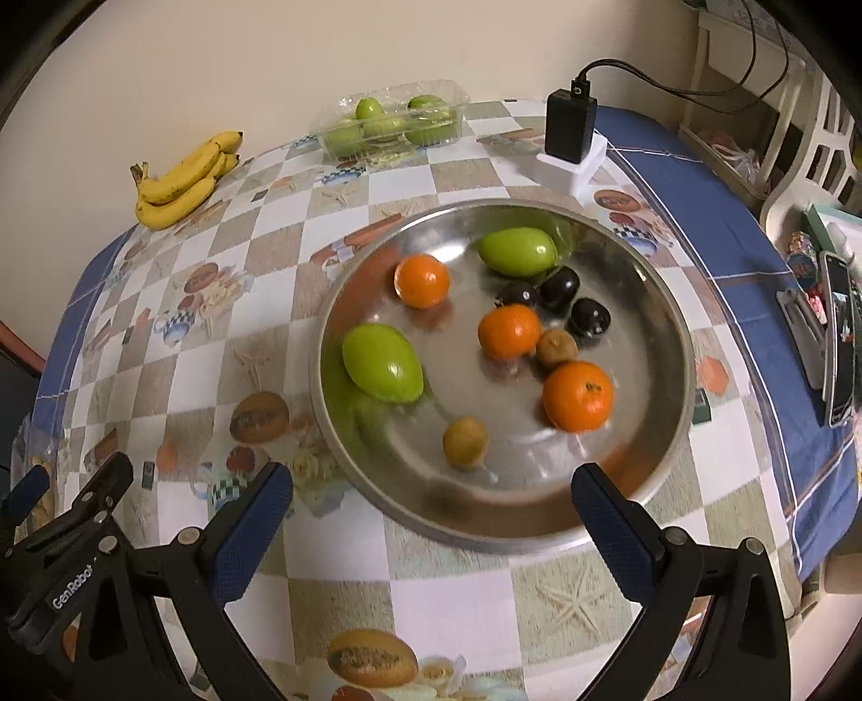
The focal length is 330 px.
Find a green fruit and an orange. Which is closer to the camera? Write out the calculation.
Green fruit: at (381, 361), depth: about 17.9 cm
Orange: at (579, 390), depth: about 15.6 cm
Depths: 15.6 < 17.9
Closer: orange
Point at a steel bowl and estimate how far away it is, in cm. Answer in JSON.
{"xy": [513, 504], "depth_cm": 16.5}
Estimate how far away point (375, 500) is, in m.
0.15
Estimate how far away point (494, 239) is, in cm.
21.1
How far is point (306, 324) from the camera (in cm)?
23.8
